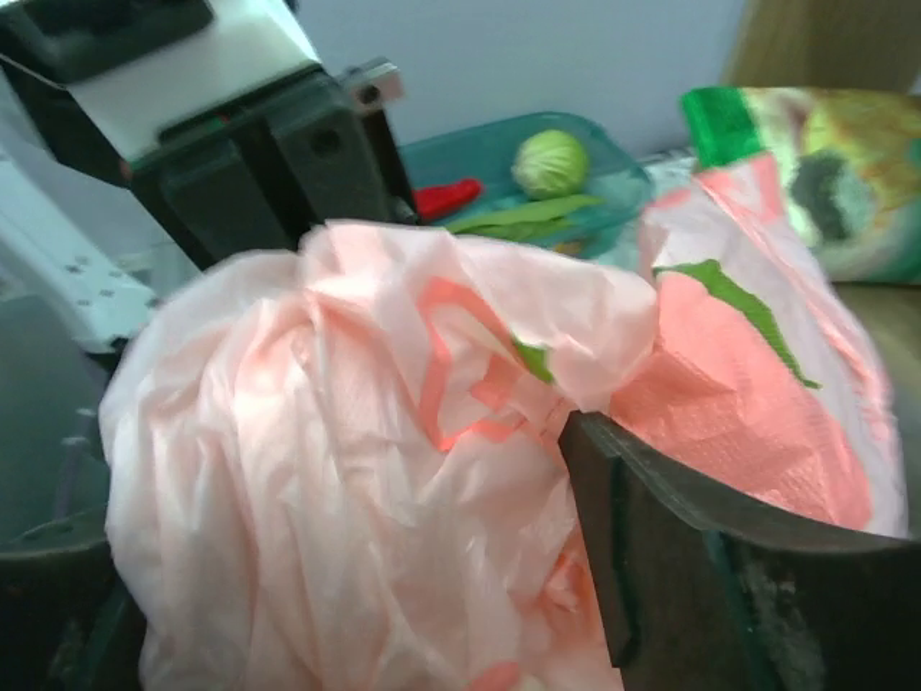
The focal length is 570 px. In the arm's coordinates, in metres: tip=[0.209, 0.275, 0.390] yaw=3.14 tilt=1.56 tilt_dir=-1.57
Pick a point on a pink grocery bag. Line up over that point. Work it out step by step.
Pink grocery bag: pixel (343, 511)
Going straight down, the gripper lands at: (441, 423)
Error right in the picture ≈ -0.013 m
Error up in the picture ≈ -0.042 m
Picture right, in the arm's axes = (cos(yaw), sin(yaw)) = (cos(3.14), sin(3.14)) = (-1.000, 0.002)
Picture up, in the arm's axes = (-sin(yaw), cos(yaw)) = (-0.002, -1.000)
Move = error right × picture right + error up × picture up = -0.013 × (-1.000, 0.002) + (-0.042) × (-0.002, -1.000) = (0.013, 0.042) m
Goal = tip + move = (0.209, 0.275) + (0.013, 0.042) = (0.222, 0.317) m
Length of the move = √(0.013² + 0.042²) = 0.044 m
Lined up before the move (within 0.02 m)? 0.044 ≥ 0.02, so no
